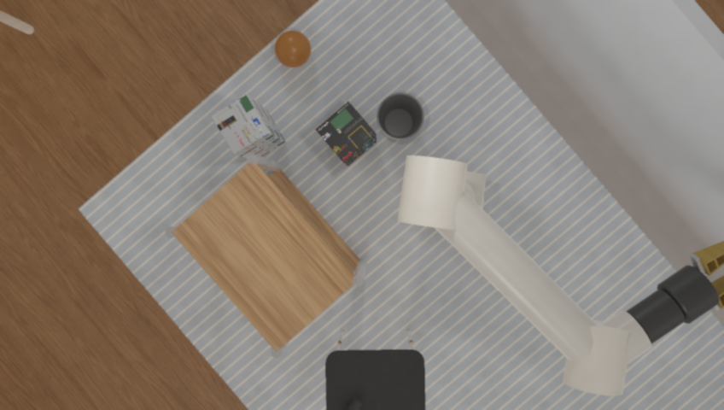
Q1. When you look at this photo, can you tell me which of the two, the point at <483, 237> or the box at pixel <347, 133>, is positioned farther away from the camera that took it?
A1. box at pixel <347, 133>

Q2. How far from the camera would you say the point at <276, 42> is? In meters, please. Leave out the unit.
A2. 1.32

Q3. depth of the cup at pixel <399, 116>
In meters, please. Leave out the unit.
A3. 1.36

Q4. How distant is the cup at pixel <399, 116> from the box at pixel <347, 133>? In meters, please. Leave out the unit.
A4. 0.22

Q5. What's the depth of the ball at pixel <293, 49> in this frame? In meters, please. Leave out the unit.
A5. 1.30

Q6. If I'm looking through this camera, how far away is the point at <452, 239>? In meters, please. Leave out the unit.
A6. 1.01

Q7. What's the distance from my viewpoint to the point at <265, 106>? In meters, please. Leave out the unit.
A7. 1.37

